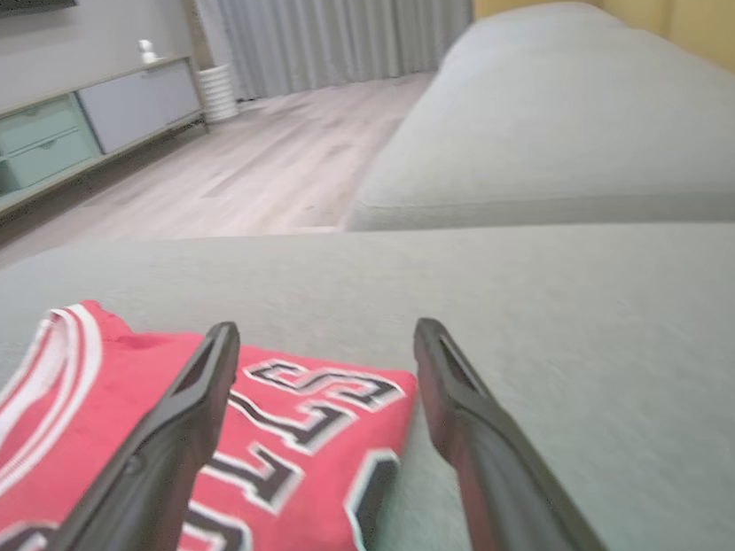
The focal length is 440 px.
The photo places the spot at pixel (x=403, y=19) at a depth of three hundred twenty-three centimetres.
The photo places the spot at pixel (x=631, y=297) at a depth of twenty-five centimetres.
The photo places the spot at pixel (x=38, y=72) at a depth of two hundred eleven centimetres.
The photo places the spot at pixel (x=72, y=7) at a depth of two hundred twenty-nine centimetres.
